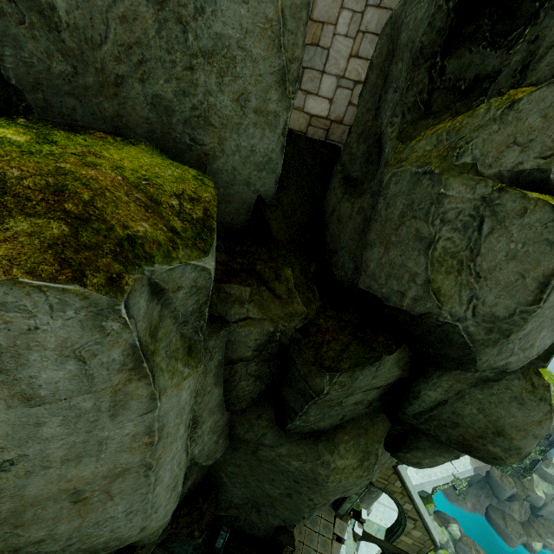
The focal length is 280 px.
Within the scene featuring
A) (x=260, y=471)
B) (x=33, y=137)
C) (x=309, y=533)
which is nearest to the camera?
(x=33, y=137)

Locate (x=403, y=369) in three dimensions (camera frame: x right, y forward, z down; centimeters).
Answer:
(184, 402, 134)

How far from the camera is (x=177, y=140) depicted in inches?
118

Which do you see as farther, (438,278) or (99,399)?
(438,278)

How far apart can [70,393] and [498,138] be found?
381 cm

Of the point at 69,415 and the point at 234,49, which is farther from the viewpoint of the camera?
the point at 234,49

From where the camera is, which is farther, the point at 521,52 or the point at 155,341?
the point at 521,52

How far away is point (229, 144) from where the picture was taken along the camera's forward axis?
3.21 meters

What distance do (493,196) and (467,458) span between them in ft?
152

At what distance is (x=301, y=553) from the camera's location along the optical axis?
55.0 ft

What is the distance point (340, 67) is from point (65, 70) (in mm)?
4581

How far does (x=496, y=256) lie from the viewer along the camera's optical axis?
2.54 metres

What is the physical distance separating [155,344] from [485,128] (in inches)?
131

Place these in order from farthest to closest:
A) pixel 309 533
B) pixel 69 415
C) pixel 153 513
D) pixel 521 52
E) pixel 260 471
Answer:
pixel 309 533 > pixel 260 471 > pixel 153 513 > pixel 521 52 > pixel 69 415

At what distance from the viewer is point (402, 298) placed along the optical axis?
3055 millimetres

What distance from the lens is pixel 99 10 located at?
237 centimetres

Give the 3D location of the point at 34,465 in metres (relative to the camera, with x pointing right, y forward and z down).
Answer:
(-1.74, 1.98, 1.35)

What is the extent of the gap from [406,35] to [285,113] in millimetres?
1710

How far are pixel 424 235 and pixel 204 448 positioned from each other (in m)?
4.30

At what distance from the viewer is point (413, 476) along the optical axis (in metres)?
31.5

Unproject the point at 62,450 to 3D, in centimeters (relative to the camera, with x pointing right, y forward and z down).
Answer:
(-158, 204, 128)

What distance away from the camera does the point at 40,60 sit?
2.42m

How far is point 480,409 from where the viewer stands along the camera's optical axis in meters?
4.04
